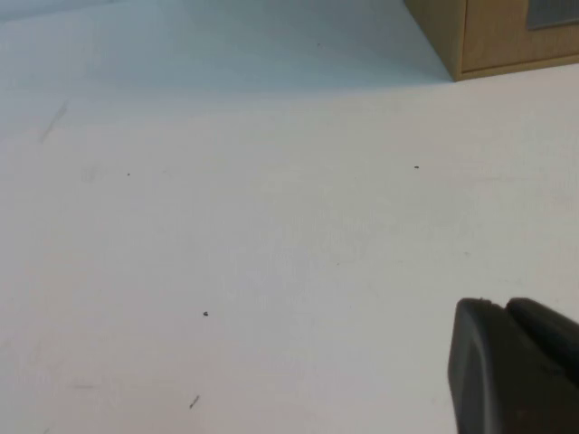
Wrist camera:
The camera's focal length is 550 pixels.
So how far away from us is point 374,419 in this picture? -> I'd estimate 22 cm.
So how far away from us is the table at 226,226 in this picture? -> I'd estimate 32 cm.
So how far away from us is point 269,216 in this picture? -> I'd estimate 32 cm.
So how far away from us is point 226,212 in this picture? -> I'd estimate 33 cm.
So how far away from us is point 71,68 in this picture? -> I'd estimate 53 cm.
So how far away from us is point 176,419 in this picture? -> I'd estimate 23 cm.
